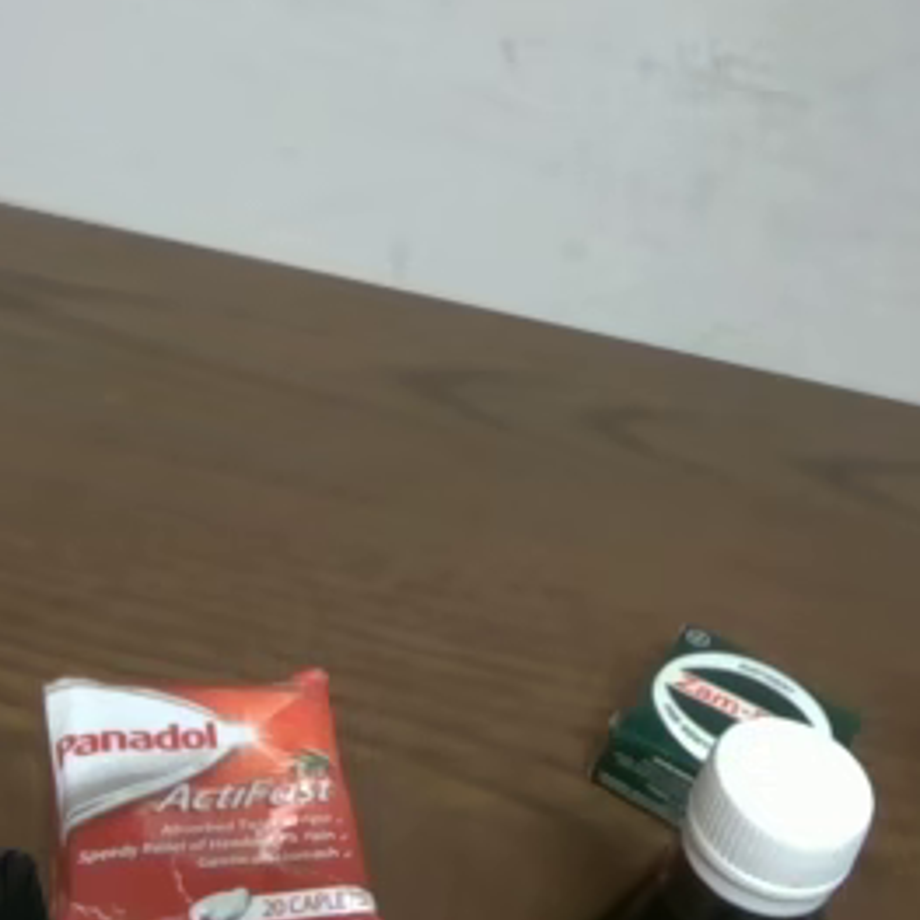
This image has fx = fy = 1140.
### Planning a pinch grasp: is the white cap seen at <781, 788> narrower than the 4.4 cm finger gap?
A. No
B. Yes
B. Yes

